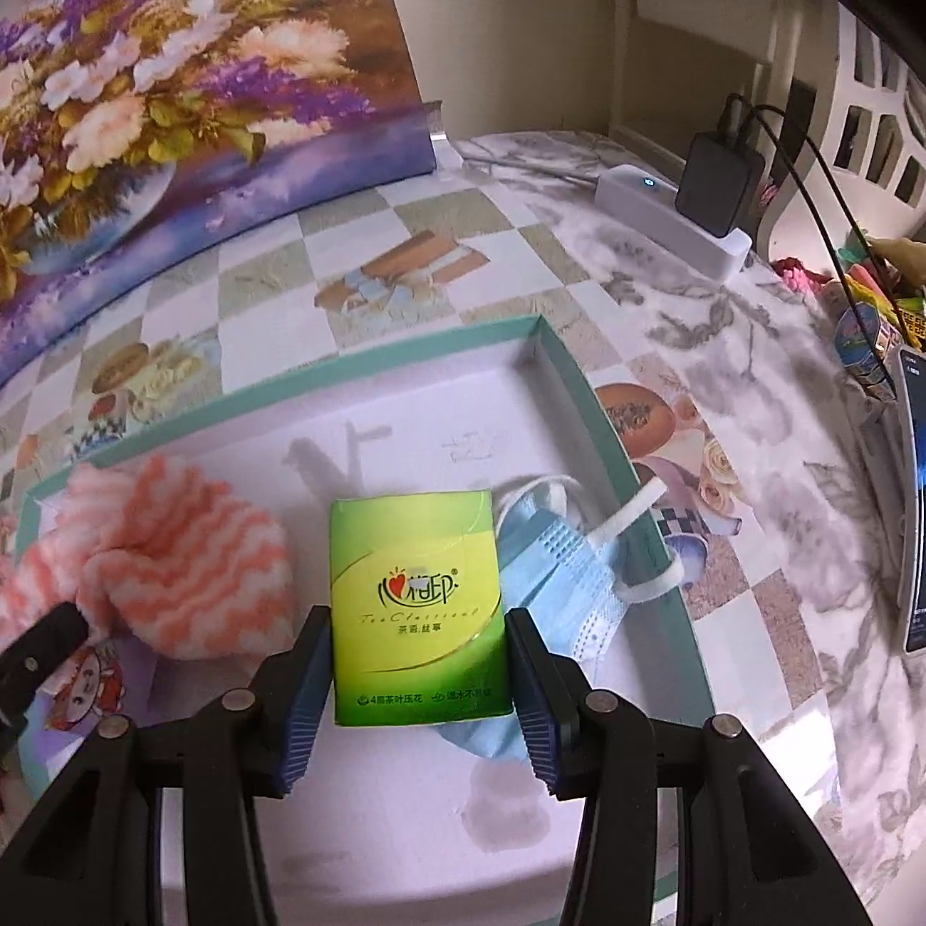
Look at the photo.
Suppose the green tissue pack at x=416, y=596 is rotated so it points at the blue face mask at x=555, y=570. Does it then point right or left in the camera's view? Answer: right
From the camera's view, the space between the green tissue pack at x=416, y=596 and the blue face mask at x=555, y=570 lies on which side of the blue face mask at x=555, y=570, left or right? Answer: left
